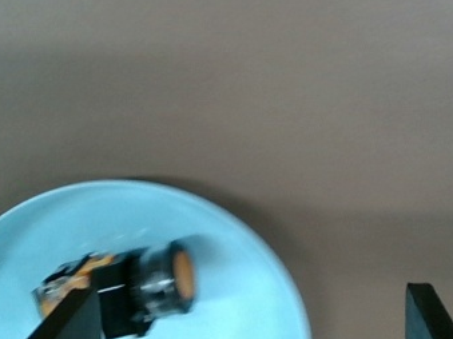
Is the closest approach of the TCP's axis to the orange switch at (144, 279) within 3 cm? No.
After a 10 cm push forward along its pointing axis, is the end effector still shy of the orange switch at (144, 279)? No.
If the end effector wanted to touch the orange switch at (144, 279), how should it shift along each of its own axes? Left: 5.6 cm; down: 2.7 cm; forward: 7.2 cm.
